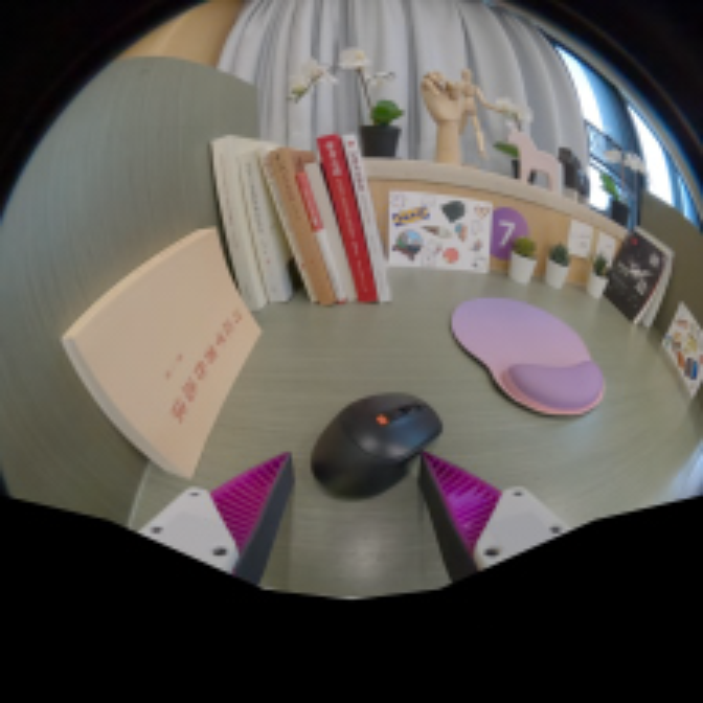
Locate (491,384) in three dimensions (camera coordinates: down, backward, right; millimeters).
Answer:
(36, -263, 147)

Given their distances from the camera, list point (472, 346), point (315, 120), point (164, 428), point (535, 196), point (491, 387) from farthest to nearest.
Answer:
point (315, 120) > point (535, 196) > point (472, 346) > point (491, 387) > point (164, 428)

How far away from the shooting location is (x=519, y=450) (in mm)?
196

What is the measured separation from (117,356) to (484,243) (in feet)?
1.954

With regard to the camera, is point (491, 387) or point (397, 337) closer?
point (491, 387)

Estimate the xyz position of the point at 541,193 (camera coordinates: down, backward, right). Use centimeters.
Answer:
(-33.4, -39.8, 40.1)

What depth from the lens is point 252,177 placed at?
0.946 ft

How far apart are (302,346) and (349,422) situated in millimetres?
154

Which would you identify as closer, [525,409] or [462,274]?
[525,409]

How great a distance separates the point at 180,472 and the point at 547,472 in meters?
0.310

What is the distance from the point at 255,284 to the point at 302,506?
0.308 m

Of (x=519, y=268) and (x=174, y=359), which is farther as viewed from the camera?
(x=519, y=268)

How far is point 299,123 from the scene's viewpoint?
512 mm

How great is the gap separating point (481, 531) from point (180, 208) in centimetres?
35.4

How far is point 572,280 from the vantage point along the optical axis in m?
0.511

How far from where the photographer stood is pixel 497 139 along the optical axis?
63.3 centimetres

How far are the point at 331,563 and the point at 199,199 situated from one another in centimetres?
38.1

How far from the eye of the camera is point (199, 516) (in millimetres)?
77

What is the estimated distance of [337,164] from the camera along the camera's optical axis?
28.1cm

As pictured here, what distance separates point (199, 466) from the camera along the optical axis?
19.2 cm

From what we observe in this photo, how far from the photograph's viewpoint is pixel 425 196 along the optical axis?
1.466 ft

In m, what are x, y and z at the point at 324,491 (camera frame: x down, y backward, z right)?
(0.103, -0.183, -0.020)

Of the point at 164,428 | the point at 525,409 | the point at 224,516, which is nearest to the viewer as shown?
the point at 224,516
